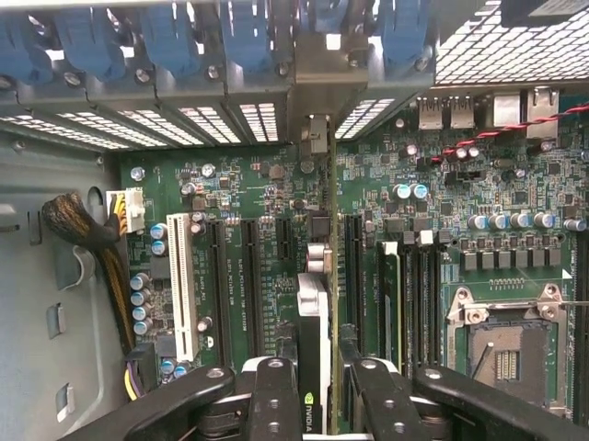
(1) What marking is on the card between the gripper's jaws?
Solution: It has the word NVIDIA with a green logo.
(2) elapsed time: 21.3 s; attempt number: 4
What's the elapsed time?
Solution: 21.3 s
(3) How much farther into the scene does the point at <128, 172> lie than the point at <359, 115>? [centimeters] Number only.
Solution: 7.1
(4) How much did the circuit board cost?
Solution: I can't tell the price of the circuit board from the photo.
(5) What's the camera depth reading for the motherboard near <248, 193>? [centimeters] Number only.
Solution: 21.6
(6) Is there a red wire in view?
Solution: Yes, at the upper right.
